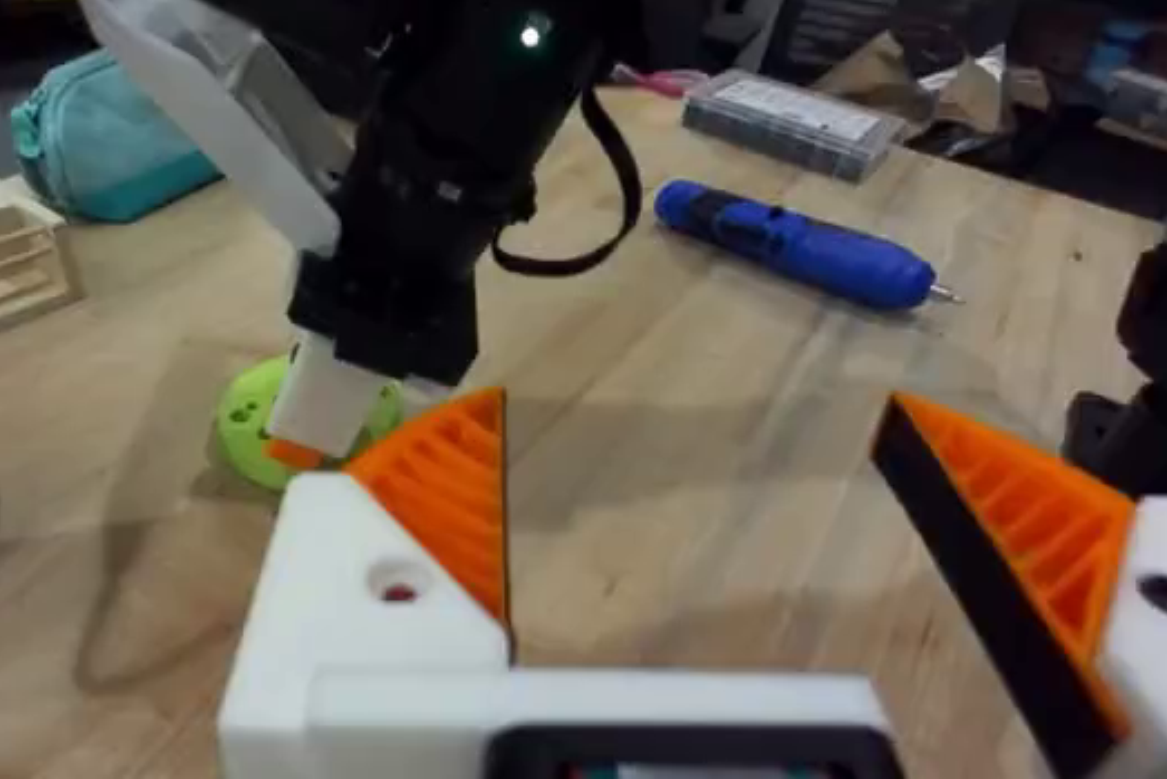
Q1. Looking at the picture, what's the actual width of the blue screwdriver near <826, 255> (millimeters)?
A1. 44 mm

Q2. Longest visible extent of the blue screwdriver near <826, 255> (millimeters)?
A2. 233 mm

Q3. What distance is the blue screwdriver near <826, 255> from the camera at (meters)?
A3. 0.572 m

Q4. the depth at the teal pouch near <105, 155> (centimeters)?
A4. 53.8 cm

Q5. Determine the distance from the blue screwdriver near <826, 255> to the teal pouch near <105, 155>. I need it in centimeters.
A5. 49.6 cm

